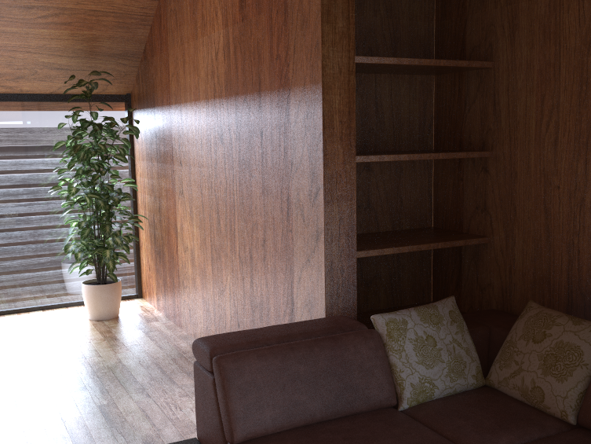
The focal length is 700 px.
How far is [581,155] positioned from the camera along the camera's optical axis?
2.59 m

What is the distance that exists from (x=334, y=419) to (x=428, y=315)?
54 cm

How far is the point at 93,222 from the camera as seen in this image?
15.9 ft

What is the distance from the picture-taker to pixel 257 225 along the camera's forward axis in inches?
129

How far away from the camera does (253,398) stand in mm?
2183

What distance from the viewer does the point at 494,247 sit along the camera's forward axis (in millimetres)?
3047

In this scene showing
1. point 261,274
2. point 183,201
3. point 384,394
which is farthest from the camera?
point 183,201

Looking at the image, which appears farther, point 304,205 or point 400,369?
point 304,205

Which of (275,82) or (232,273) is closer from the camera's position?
(275,82)

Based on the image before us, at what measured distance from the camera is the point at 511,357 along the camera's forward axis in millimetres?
2455

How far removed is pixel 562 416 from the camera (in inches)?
87.3

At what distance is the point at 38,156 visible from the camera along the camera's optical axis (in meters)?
5.05

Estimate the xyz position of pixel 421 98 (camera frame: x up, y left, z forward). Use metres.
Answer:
(0.59, -0.60, 3.33)

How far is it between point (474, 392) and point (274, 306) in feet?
3.41

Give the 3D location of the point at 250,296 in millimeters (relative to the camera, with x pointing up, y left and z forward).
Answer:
(-367, 220, 3422)

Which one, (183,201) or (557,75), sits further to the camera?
(183,201)

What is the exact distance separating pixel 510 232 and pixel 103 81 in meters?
3.27

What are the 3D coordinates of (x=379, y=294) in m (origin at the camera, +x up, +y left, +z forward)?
(-0.35, -0.41, 3.34)

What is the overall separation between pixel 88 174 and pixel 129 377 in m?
1.50

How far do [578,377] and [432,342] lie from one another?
506 mm

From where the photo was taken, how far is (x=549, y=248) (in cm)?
276

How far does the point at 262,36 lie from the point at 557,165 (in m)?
1.36

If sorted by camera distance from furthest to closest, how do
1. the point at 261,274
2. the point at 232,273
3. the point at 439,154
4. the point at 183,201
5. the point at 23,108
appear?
the point at 23,108 > the point at 183,201 > the point at 232,273 > the point at 261,274 > the point at 439,154
